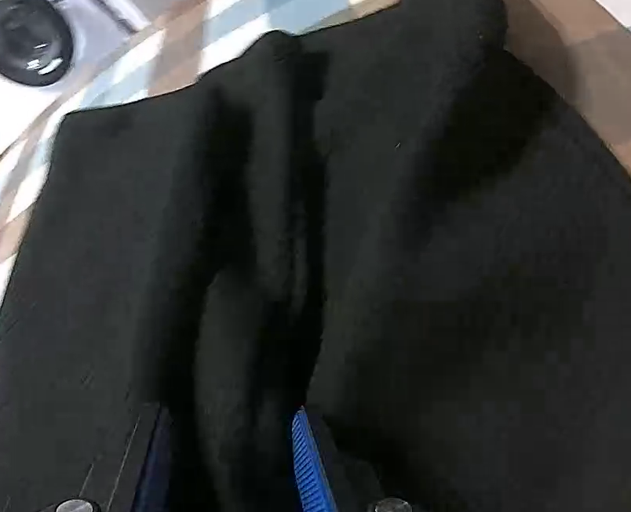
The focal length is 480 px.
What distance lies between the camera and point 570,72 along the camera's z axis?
0.469 ft

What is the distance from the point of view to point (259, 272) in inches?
5.87

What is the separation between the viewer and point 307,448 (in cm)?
10.0

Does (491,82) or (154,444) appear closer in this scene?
(154,444)

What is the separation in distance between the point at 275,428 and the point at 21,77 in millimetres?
2170

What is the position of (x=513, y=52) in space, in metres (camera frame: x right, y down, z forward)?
(0.078, -0.077, 0.160)

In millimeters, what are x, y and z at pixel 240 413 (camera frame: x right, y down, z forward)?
(-19, 42, 121)

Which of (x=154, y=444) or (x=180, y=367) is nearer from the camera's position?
(x=154, y=444)

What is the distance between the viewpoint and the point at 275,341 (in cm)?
13.6

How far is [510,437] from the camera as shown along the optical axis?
0.332 ft

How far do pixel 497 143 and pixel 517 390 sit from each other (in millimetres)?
71

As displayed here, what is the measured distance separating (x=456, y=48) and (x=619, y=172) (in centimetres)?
6.6

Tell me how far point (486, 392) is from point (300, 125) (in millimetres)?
117

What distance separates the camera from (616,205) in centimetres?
11.3

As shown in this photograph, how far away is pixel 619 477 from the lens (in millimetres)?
83

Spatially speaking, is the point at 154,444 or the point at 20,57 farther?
the point at 20,57

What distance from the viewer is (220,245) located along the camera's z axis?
16.1 centimetres

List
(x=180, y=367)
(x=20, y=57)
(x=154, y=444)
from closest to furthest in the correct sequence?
(x=154, y=444) < (x=180, y=367) < (x=20, y=57)

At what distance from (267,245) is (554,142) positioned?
97mm

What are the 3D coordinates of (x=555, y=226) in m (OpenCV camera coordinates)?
(0.064, -0.009, 0.116)

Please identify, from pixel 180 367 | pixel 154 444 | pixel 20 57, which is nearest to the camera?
pixel 154 444

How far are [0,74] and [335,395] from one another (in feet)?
7.250

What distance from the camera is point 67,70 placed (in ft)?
5.563
